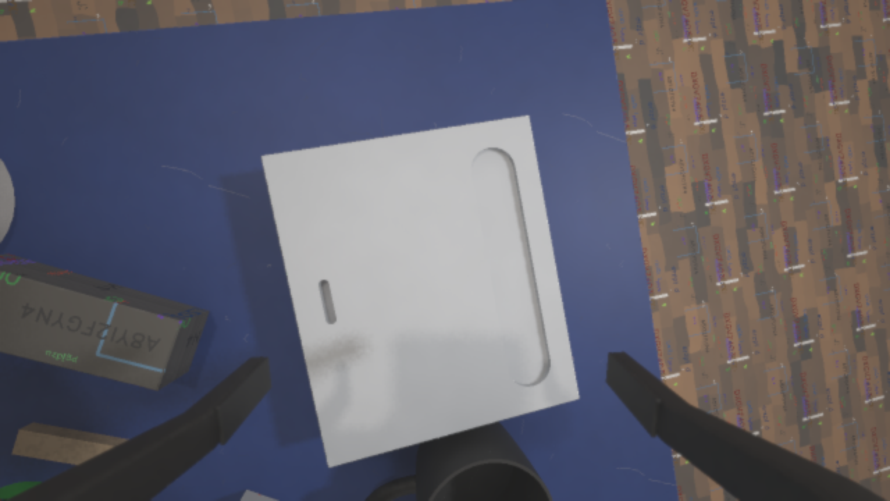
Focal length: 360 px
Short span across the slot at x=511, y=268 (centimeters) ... 2.6 cm
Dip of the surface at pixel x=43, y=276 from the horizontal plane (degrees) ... 89 degrees
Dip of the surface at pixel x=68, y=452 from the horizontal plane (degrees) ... 0 degrees
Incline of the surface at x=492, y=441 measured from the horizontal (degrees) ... 88 degrees
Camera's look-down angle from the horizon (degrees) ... 81 degrees
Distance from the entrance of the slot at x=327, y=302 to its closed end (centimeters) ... 0.7 cm
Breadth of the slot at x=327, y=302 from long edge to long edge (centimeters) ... 0.6 cm
